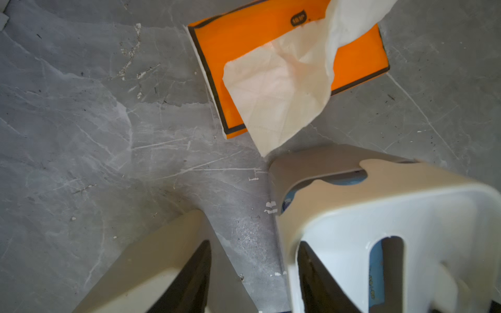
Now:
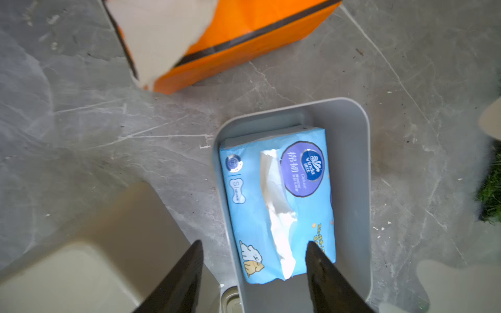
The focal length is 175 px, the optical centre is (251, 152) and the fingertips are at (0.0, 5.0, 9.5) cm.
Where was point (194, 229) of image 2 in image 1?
[238, 255]
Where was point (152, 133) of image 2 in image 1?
[209, 166]
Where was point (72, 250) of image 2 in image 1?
[167, 275]
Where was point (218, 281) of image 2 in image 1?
[257, 307]
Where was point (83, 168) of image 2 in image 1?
[149, 196]
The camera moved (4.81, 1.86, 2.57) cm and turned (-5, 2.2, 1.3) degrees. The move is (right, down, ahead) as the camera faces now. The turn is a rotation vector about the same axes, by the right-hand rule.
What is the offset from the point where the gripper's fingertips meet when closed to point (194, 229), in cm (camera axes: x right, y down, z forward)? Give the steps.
Same point in image 1: (238, 255)
Lens distortion: small
Without the rotation = (238, 255) rotated by (5, -2.2, -1.3) degrees = (234, 236)
Disparity in x = 234 - 194 = 40 px
Pixels from centre = 234 - 251 = -17 px
Depth = (focal length · move right - pixels from centre · move ahead) / disparity = (175 · 4.81 - (-17) · 2.57) / 40 = (841.75 - (-43.69)) / 40 = 885.44 / 40 = 22.1 cm
Right of the camera ≈ -7.3 cm
Down from the camera ≈ 9.2 cm
Offset = (right, down, depth) - fingertips = (-7.3, 9.2, 22.1) - (0.0, 5.0, 9.5) = (-7.3, 4.2, 12.6) cm
Would the fingertips close on that exact spot? no
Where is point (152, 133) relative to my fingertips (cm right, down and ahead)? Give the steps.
Same point in image 1: (209, 166)
Lens distortion: small
Without the rotation = (209, 166) rotated by (5, -2.2, -1.3) degrees = (202, 152)
Disparity in x = 202 - 152 = 50 px
Pixels from centre = 202 - 251 = -49 px
Depth = (focal length · move right - pixels from centre · move ahead) / disparity = (175 · 4.81 - (-49) · 2.57) / 50 = (841.75 - (-125.93)) / 50 = 967.68 / 50 = 19.4 cm
Right of the camera = (x - centre x) · depth / focal length = (152 - 251) · 19.4 / 175 = -11.0 cm
Down from the camera = (y - centre y) · depth / focal length = (133 - 152) · 19.4 / 175 = -2.1 cm
Offset = (right, down, depth) - fingertips = (-11.0, -2.1, 19.4) - (0.0, 5.0, 9.5) = (-11.0, -7.1, 9.9) cm
Would the fingertips close on that exact spot? no
